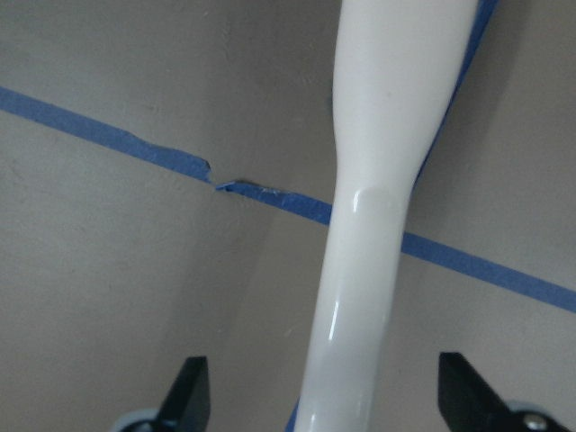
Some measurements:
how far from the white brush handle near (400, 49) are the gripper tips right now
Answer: 4.5 inches.
